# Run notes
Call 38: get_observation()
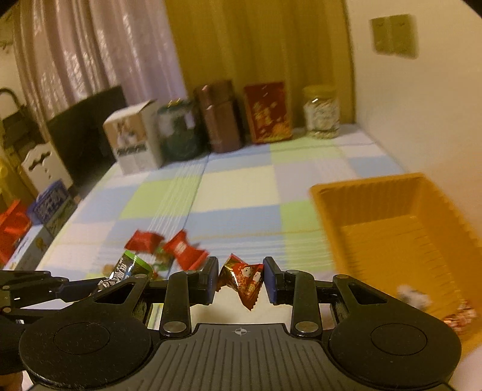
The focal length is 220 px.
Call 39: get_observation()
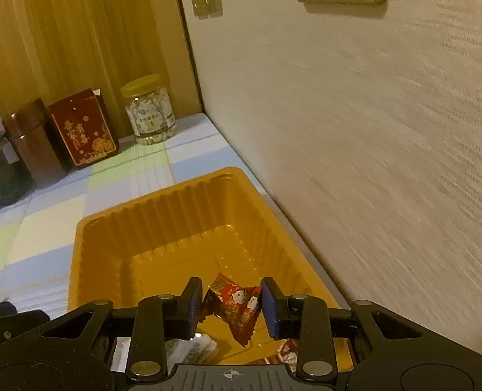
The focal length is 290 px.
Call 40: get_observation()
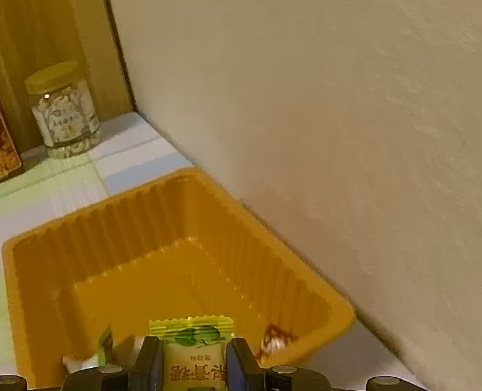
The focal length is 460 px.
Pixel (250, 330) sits 0.363 meters from the camera.
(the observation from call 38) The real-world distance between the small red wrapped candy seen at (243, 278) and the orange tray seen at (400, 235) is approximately 0.279 meters.
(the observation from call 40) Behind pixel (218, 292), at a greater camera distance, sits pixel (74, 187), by 0.221 meters.
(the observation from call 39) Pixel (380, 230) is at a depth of 0.185 meters.
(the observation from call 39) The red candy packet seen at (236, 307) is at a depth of 0.128 meters.
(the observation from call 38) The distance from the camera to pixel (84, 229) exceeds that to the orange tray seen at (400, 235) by 0.174 meters.
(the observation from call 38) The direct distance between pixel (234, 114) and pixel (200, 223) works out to 0.322 meters.
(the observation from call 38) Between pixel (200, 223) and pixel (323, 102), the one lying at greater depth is pixel (323, 102).
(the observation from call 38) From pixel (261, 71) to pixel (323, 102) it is 0.195 meters.
